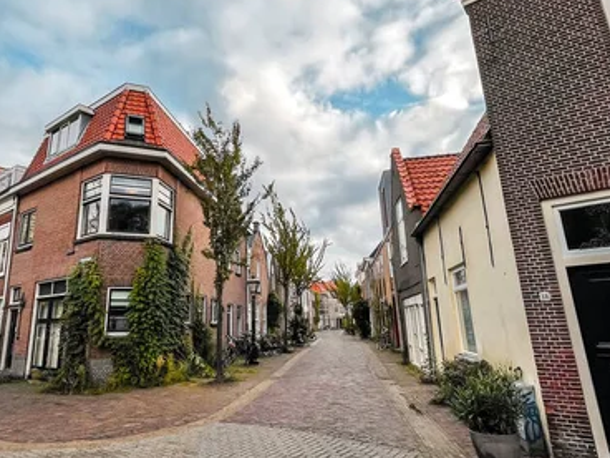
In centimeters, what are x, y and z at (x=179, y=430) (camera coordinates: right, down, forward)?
(-226, 356, 706)

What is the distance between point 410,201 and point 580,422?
917 cm

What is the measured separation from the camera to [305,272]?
25.8 meters

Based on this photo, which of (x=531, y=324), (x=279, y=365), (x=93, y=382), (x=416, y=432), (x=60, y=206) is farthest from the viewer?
(x=279, y=365)

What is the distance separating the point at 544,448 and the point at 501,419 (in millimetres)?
969

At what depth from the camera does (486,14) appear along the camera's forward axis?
704cm

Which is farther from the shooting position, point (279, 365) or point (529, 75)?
point (279, 365)

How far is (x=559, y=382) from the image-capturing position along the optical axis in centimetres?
564

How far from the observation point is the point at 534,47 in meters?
6.53

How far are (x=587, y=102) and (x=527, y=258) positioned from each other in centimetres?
231

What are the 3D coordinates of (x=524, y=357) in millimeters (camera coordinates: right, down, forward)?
(3170, 1873, 6373)

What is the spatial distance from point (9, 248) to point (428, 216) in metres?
15.9

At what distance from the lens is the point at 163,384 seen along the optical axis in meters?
11.4

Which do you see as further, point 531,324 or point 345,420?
point 345,420

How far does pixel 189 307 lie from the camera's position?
553 inches

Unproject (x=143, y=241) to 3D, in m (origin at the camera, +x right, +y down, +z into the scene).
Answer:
(-5.24, 0.39, 12.44)

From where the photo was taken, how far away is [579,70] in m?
6.15

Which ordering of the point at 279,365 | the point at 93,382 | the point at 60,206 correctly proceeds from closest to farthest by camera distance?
1. the point at 93,382
2. the point at 60,206
3. the point at 279,365

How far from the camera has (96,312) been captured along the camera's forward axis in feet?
37.0

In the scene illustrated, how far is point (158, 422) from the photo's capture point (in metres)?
7.51

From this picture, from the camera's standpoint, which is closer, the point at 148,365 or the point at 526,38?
the point at 526,38

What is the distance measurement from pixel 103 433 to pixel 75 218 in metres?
8.38

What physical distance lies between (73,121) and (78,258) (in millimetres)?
5788
